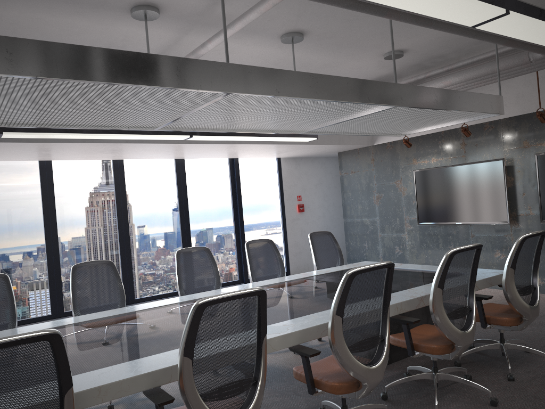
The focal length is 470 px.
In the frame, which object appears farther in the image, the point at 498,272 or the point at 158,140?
the point at 158,140

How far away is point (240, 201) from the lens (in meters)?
9.45

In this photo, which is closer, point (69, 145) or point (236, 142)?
point (69, 145)

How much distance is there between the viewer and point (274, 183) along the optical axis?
32.7 feet

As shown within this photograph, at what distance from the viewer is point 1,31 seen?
4342mm

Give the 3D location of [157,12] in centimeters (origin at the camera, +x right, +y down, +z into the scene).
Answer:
(-100, -167, 412)

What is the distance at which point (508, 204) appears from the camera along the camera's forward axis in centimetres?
681

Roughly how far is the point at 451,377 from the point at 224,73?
2732 millimetres

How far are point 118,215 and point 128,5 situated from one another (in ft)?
15.5

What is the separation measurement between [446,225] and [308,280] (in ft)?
12.3

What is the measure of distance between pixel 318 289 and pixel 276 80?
1998 mm

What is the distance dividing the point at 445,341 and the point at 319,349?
1.79m

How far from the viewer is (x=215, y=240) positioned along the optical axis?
9.18m

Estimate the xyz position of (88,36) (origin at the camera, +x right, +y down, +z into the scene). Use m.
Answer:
(-1.80, -1.65, 4.63)

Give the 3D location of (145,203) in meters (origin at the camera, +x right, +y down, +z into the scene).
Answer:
(-2.27, -0.02, 8.41)

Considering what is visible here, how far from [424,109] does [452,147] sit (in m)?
3.61

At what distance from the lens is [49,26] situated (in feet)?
14.2

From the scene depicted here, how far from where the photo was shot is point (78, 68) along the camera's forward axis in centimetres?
251

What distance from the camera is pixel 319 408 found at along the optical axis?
3.44m

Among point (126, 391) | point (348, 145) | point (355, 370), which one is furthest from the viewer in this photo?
point (348, 145)

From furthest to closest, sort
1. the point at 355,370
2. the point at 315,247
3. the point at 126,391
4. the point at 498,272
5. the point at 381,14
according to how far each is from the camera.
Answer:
the point at 315,247 > the point at 498,272 > the point at 381,14 > the point at 355,370 > the point at 126,391

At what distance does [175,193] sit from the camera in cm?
875
